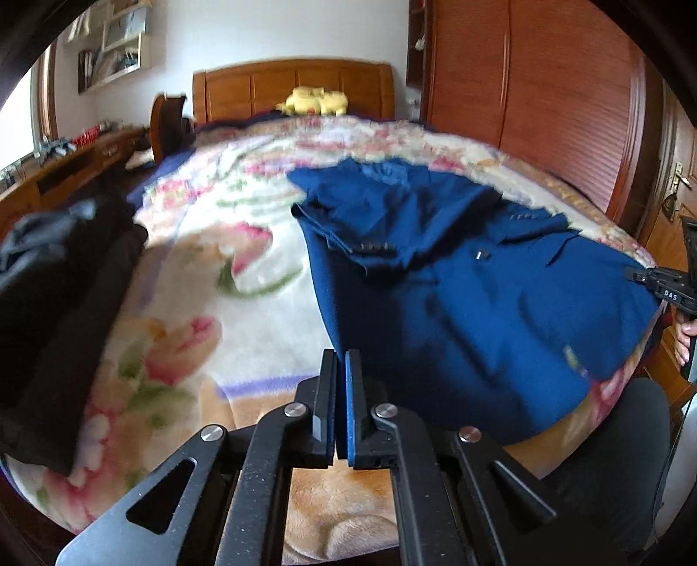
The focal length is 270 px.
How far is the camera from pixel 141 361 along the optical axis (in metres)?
0.190

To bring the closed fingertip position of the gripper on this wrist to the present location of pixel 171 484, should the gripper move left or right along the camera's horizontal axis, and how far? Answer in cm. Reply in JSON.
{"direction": "left", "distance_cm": 4.4}

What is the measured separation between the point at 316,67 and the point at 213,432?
2.053 meters

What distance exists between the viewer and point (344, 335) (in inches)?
7.88

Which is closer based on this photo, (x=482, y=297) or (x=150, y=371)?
(x=150, y=371)

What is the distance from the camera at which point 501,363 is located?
18.8 centimetres

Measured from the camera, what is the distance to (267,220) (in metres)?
0.400

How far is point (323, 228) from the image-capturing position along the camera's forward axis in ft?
1.063

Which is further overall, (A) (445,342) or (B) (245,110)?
(B) (245,110)

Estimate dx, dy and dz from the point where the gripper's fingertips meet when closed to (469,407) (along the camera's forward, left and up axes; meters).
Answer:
(0.033, -0.091, -0.046)

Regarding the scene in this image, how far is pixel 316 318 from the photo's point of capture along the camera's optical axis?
0.247 m

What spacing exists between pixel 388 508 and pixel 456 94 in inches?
69.32

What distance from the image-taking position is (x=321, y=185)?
436 mm

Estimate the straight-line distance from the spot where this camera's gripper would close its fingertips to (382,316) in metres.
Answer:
0.110

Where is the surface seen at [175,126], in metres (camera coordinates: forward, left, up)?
(1.006, 0.870, 0.872)

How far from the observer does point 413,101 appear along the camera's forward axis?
67.02 inches

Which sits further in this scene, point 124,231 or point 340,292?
point 124,231

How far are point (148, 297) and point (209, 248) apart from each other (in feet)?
0.367

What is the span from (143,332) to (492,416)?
31.8cm

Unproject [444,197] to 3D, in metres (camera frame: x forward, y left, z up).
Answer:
(0.421, -0.179, 0.165)

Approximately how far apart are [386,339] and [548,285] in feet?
0.734

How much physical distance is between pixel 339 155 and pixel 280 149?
0.786ft

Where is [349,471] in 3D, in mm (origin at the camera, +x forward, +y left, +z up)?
(131, -4, -103)

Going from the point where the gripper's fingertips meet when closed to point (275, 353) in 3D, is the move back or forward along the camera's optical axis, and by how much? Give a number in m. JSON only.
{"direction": "forward", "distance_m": 0.080}

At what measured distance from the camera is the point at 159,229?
0.396 metres

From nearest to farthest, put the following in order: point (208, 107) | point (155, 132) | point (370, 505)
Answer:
point (370, 505) → point (155, 132) → point (208, 107)

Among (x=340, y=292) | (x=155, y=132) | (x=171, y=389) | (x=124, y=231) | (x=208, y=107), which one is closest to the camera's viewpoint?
(x=171, y=389)
